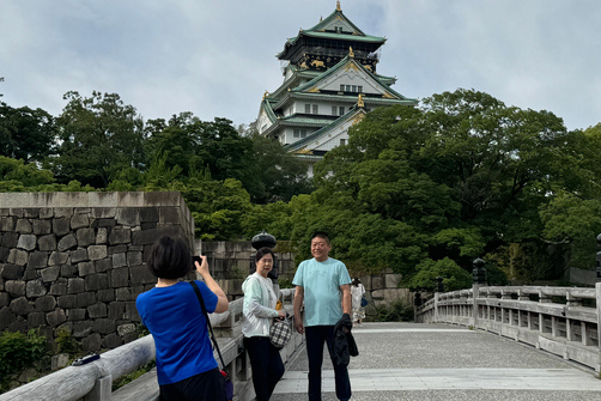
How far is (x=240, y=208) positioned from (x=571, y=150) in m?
12.6

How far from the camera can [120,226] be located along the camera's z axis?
1743 cm

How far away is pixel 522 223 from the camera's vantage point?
76.2ft

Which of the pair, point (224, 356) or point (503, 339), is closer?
point (224, 356)

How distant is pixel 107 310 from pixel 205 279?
14941 mm

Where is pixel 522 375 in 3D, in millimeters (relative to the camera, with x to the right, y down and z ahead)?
(2523, 1988, 7238)

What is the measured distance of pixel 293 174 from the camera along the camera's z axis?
42090 mm

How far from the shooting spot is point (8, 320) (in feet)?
58.2

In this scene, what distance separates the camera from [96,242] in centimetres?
1748

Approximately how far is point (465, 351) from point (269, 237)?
13.2ft

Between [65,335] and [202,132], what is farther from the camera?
[202,132]

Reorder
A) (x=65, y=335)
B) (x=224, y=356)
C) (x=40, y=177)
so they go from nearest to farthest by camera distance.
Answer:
(x=224, y=356) → (x=65, y=335) → (x=40, y=177)

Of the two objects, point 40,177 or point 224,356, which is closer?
point 224,356

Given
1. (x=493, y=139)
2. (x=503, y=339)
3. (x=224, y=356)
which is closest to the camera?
(x=224, y=356)

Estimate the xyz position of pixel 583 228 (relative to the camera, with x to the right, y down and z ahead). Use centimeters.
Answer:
(866, 84, 1945)

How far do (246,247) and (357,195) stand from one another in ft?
15.1

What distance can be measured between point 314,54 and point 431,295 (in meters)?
39.8

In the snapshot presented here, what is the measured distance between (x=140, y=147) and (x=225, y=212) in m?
11.1

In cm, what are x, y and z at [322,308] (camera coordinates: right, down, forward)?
(19, 90, 543)

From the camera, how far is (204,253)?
78.1ft

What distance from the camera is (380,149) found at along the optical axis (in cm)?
2571

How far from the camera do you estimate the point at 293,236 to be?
24.3m

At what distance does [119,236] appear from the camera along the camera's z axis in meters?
17.4
